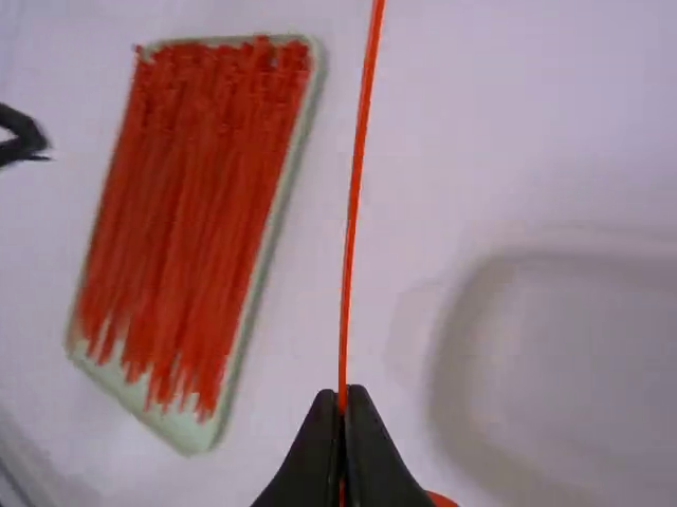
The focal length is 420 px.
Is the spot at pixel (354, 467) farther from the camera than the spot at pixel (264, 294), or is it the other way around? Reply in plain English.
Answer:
It's the spot at pixel (264, 294).
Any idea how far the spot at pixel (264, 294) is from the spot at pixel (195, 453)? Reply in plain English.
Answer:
It comes to 152 mm.
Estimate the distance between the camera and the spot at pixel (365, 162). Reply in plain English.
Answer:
Depth: 311 mm.
